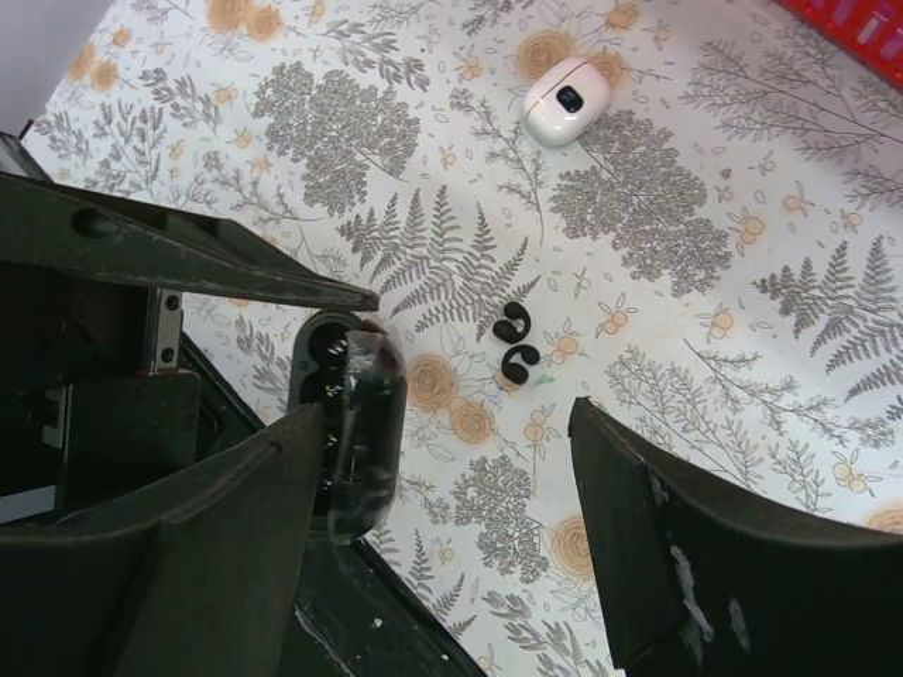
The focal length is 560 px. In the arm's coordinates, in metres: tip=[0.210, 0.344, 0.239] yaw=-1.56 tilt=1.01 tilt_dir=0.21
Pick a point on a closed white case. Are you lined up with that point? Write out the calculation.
Closed white case: at (566, 103)
Where the gripper would land if it went straight down: (557, 408)
Error right in the picture ≈ 0.013 m
Error up in the picture ≈ 0.191 m
Picture right, in the arm's axes = (cos(yaw), sin(yaw)) = (cos(-1.56), sin(-1.56)) = (0.011, -1.000)
Picture up, in the arm's axes = (-sin(yaw), cos(yaw)) = (1.000, 0.011)
Move = error right * picture right + error up * picture up = 0.013 * (0.011, -1.000) + 0.191 * (1.000, 0.011) = (0.191, -0.011) m
New position = tip + move = (0.210, 0.344) + (0.191, -0.011) = (0.401, 0.333) m
Distance to move = sqrt(0.191^2 + (-0.011)^2) = 0.191 m
Lined up (within 0.02 m)? 0.191 >= 0.02, so no
